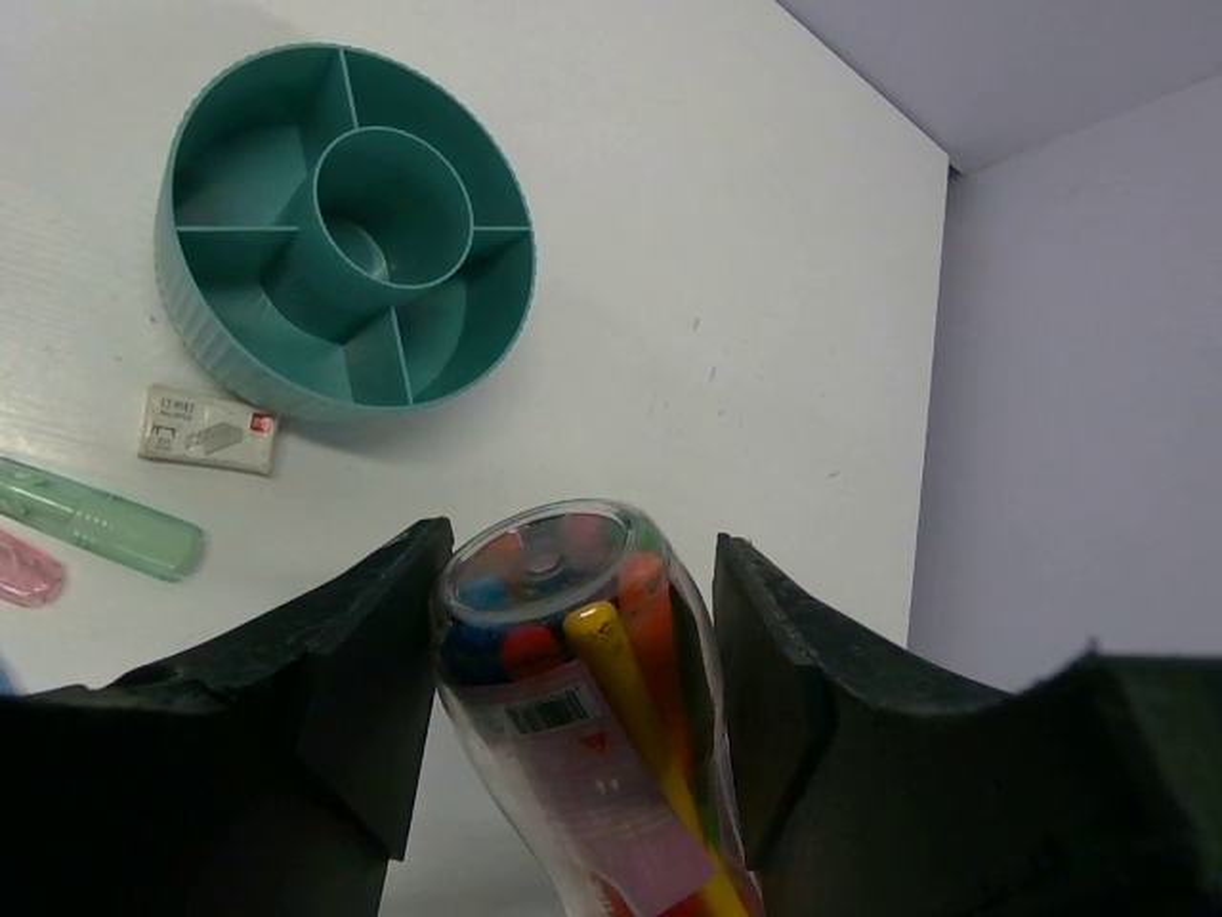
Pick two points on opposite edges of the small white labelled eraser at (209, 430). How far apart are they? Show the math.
Physical span ≈ 3.1 cm
Endpoints: (204, 465), (214, 397)
Apparent span = √((214 − 204)² + (465 − 397)²) = 69 px
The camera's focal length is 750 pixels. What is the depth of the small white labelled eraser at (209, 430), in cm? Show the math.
Depth = focal length × physical span ÷ apparent span = 750 × 3.1 ÷ 69 = 33.7 cm
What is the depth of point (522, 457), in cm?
43.9
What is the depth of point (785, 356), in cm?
58.2
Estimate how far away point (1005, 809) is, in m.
0.04
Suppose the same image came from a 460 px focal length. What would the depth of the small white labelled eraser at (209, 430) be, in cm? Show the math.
Depth = focal length × physical span ÷ apparent span = 460 × 3.1 ÷ 69 = 20.7 cm
